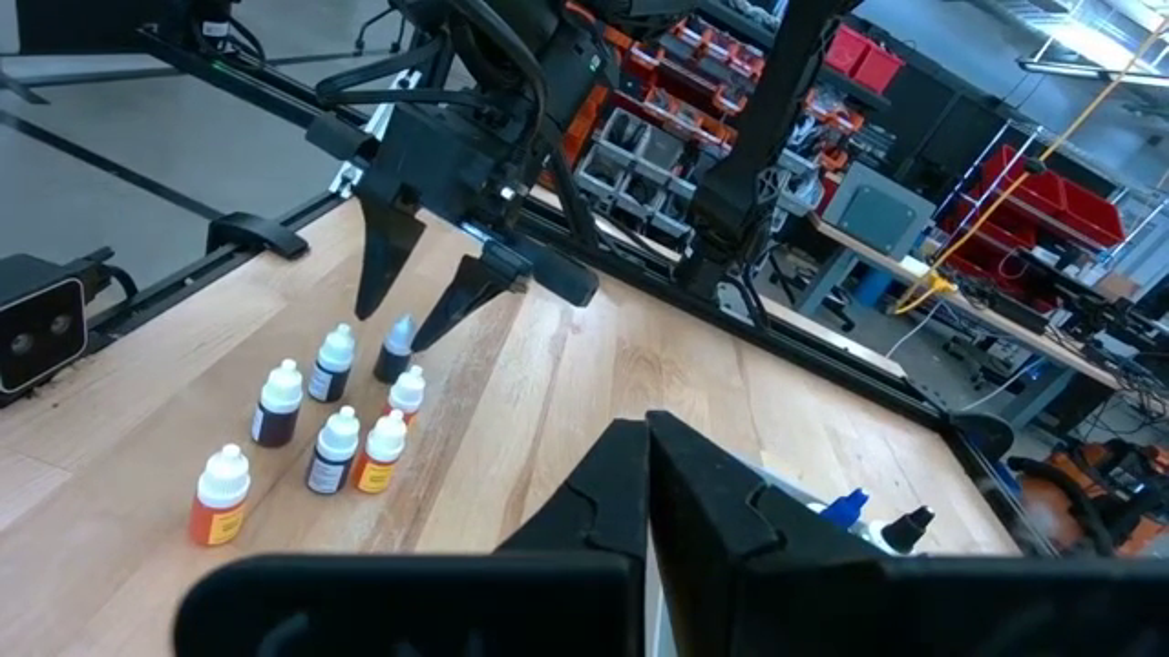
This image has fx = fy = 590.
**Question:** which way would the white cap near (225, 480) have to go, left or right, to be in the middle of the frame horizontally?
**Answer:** right

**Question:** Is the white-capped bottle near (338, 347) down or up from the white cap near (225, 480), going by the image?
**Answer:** up

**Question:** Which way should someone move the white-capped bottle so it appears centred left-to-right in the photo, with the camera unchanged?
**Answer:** right

